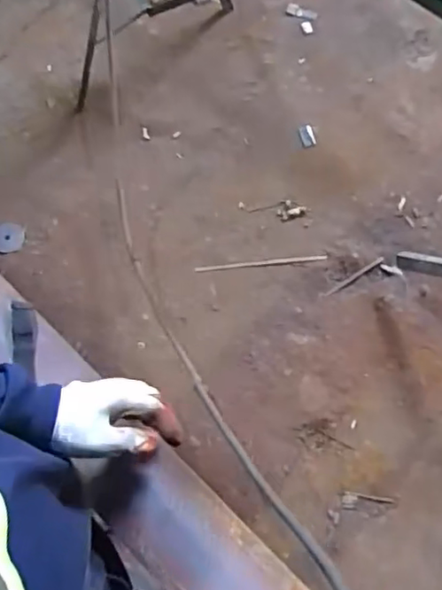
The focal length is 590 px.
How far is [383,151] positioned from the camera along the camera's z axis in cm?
186.4

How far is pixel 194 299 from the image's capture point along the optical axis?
158.4 cm

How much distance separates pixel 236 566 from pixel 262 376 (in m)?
0.915

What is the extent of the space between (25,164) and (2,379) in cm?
133.2

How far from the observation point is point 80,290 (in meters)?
1.578

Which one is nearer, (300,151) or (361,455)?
(361,455)

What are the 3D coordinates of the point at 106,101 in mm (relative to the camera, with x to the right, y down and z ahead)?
(-347, -587, 1821)

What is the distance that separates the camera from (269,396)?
1489mm

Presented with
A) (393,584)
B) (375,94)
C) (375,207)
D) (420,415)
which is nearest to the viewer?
(393,584)

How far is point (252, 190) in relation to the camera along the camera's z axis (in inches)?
68.84

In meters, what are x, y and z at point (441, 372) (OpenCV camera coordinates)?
(0.571, 0.201, 1.529)

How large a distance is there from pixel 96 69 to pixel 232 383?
104.2cm

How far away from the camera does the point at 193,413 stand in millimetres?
1450

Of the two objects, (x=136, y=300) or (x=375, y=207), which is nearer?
(x=136, y=300)

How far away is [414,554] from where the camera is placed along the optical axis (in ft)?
4.404

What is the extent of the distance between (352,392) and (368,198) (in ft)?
1.953

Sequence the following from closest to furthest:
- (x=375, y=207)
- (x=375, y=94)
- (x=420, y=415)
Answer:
(x=420, y=415) → (x=375, y=207) → (x=375, y=94)

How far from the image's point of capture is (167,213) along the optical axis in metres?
1.690

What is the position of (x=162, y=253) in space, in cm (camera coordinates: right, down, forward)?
(-16.0, -11.2, 162.1)

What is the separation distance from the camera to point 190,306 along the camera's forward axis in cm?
157.4

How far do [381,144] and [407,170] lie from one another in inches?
4.48

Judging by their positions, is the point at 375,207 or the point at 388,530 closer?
the point at 388,530

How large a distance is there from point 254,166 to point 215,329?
55.2 cm
